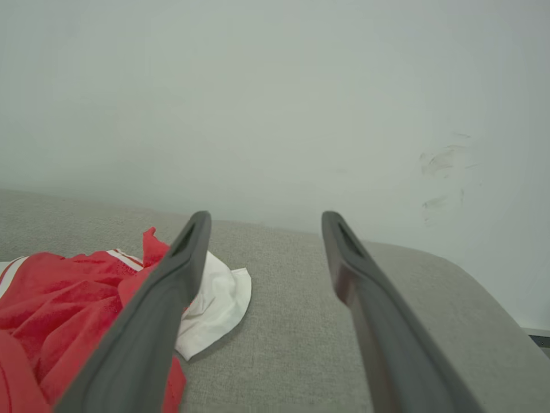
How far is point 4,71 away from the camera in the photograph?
504 millimetres

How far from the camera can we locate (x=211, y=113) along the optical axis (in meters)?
0.534

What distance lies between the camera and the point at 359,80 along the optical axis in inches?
19.85

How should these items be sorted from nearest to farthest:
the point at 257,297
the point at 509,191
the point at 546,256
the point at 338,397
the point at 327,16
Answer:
the point at 338,397 < the point at 257,297 < the point at 327,16 < the point at 509,191 < the point at 546,256

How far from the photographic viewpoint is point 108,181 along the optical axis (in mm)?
599

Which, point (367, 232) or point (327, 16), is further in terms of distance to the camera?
point (367, 232)

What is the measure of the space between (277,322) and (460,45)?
0.543 metres

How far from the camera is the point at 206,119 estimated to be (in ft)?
1.765

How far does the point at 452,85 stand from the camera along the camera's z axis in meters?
0.504

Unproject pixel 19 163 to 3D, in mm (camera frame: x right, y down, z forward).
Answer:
(-581, -97, 587)

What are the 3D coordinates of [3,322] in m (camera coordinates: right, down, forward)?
(-0.194, 0.083, 0.182)

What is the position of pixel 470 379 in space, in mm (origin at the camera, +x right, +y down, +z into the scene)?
(176, 156, 251)

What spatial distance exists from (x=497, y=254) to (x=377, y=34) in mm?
564

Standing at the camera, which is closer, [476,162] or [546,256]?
[476,162]

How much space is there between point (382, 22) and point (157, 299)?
558mm

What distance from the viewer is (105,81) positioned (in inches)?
20.14

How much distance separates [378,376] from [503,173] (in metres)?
0.685

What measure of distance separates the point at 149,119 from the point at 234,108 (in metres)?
0.172

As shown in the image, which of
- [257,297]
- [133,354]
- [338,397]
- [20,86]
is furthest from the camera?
[20,86]

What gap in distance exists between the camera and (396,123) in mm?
536

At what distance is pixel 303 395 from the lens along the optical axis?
8.32 inches

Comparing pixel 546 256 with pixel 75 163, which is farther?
pixel 546 256

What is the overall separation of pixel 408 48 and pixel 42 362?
0.617m
